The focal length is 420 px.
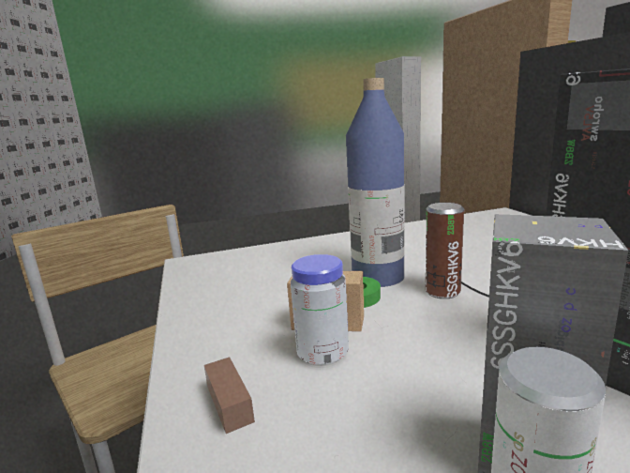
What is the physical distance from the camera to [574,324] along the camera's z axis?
0.242 metres

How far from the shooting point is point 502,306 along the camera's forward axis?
0.258 meters

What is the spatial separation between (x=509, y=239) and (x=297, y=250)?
62.3cm

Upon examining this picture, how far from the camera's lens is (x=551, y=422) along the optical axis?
0.648 feet

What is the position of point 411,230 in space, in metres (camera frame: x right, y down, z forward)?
(0.221, -0.014, 0.924)

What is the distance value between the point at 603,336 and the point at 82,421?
1.124 m

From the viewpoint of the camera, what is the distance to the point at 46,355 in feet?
7.328

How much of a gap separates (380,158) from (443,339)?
26.4cm

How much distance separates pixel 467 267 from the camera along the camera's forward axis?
69.5 cm

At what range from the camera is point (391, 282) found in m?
0.650

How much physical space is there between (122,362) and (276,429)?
1.025 m

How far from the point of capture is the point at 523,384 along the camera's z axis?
20.8cm

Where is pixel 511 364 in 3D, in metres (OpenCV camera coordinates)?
(0.111, 0.072, 0.224)

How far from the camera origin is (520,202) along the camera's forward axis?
1.029 metres

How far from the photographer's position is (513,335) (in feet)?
0.854

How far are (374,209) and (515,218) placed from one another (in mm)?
328

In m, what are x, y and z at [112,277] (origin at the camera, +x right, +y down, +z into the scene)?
(-0.603, 0.124, 1.327)
